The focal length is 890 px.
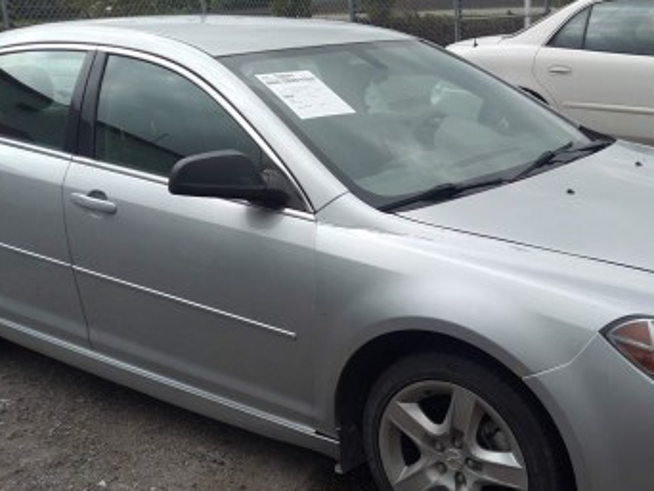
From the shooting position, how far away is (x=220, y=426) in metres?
3.57

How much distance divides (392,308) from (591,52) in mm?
5001

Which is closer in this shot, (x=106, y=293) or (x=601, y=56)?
(x=106, y=293)

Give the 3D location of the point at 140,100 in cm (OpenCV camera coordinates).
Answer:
(-66, -52, 329)

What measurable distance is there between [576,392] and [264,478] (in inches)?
54.4

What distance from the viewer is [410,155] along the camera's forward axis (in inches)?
118

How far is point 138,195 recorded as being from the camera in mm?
3152

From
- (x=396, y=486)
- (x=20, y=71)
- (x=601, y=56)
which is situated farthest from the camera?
(x=601, y=56)

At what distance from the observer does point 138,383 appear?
338 centimetres

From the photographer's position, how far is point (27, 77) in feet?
12.3

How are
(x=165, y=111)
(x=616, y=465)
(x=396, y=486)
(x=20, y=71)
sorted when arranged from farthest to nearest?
(x=20, y=71), (x=165, y=111), (x=396, y=486), (x=616, y=465)

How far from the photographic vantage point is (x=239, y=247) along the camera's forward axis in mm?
2854

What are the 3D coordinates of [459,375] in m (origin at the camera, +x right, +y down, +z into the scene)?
(0.37, 0.36, 2.41)

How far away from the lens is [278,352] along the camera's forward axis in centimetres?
285

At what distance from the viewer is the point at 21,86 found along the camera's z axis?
12.4 feet

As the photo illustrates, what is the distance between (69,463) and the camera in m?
3.39

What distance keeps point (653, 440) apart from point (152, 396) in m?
2.03

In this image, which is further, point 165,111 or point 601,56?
point 601,56

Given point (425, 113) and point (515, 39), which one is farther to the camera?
point (515, 39)

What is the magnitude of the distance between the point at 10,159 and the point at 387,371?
1881 mm

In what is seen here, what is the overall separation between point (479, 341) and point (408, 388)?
0.33 meters

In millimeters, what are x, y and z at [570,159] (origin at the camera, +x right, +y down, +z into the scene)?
(907, -321, 3259)

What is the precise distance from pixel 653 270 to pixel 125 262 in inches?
71.5
